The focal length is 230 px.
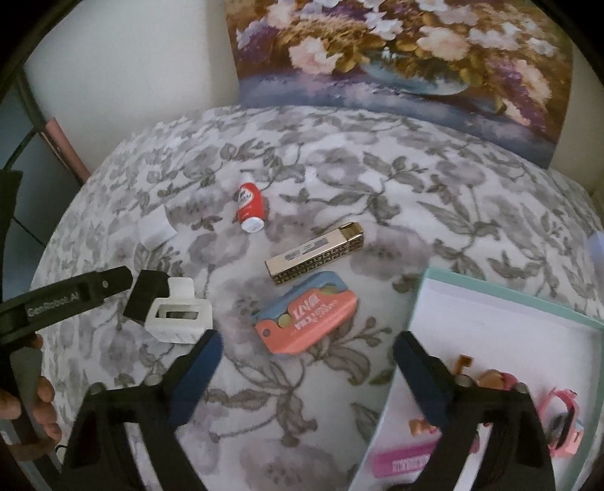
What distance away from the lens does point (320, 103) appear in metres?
0.326

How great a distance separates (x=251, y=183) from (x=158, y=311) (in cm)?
15.5

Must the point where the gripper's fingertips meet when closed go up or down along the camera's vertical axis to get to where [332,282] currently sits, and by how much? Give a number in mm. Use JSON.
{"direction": "up", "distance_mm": 25}

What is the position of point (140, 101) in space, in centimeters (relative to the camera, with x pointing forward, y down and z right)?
(43.1, -50.1, -50.2)

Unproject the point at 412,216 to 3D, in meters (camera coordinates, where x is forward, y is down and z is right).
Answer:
(0.201, -0.047, 0.101)

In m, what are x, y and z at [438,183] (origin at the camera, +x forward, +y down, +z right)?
(0.217, -0.092, 0.148)

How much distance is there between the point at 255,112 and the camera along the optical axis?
353 millimetres

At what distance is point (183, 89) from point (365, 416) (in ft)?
2.336

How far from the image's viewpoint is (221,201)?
247 millimetres

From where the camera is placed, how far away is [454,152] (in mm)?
241

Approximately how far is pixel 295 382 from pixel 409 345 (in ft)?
0.310

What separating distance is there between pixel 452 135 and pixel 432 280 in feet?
0.880

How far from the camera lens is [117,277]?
0.129m

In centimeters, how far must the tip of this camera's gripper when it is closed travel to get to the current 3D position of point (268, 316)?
4.1

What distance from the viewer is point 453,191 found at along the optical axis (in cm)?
21.0

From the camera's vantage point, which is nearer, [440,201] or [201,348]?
[201,348]

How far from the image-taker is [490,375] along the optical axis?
4.28 inches

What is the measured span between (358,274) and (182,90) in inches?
24.45

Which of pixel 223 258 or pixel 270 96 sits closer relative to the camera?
pixel 223 258

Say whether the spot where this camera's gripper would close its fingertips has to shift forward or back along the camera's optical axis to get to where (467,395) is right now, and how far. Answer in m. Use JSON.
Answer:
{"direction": "back", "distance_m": 0.073}

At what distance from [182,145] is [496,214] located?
1.630 feet

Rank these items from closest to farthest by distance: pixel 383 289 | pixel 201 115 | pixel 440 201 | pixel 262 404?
pixel 262 404 < pixel 383 289 < pixel 440 201 < pixel 201 115

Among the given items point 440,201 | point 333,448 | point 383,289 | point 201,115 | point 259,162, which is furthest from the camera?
point 201,115

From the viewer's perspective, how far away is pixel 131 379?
0.533 ft

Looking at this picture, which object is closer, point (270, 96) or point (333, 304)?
point (333, 304)

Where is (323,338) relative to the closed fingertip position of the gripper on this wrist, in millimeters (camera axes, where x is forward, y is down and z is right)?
(36, 17, 12)

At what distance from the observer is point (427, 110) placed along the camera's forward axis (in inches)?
10.52
